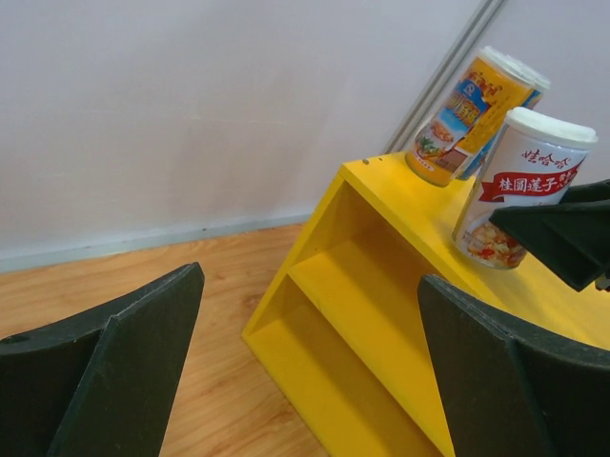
In a straight line, how far is the can at (494, 85) from the fingertips (cm)? A rough figure will do. ~33 cm
would 7 cm of forward travel leave the gripper short of the white plastic lid at (547, 129)
Yes or no? yes
Where does the white plastic lid at (547, 129) sit laterally compared with the fingertips (cm)? A rough figure will do. right: 17 cm
